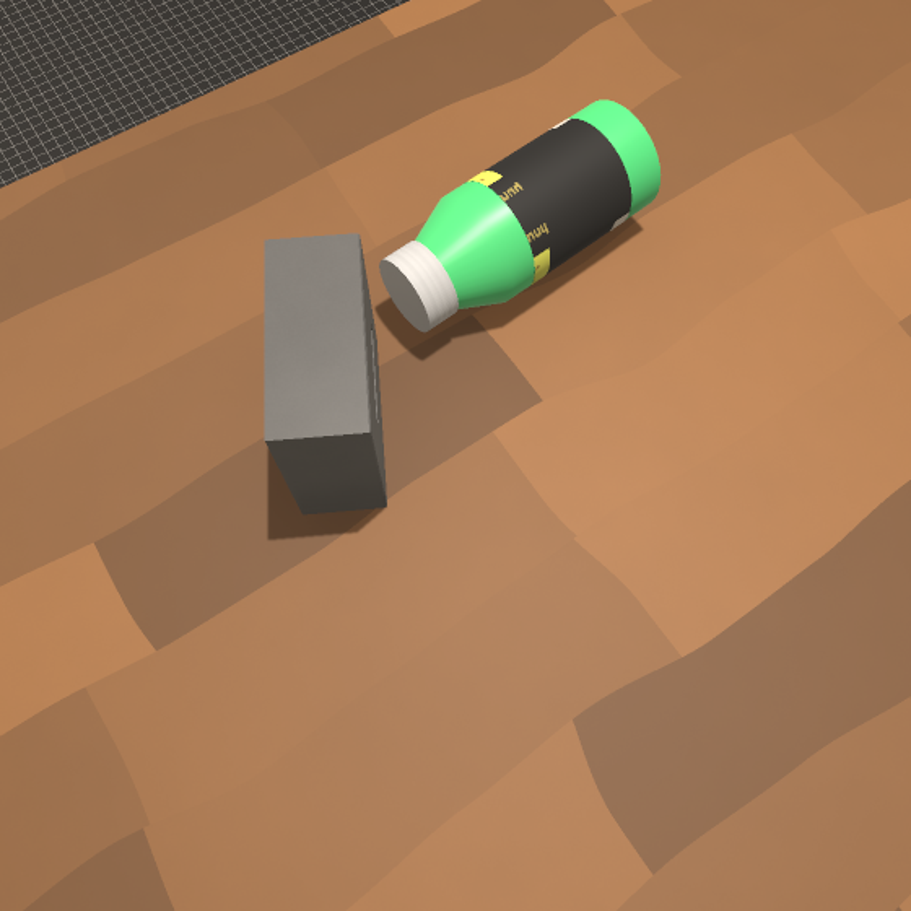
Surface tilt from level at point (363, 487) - 90 deg
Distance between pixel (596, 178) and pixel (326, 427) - 14.1 centimetres
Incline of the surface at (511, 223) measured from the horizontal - 28 deg
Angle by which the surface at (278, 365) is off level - 0 deg
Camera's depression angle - 67 deg
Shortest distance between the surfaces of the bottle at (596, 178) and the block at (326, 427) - 1.2 centimetres
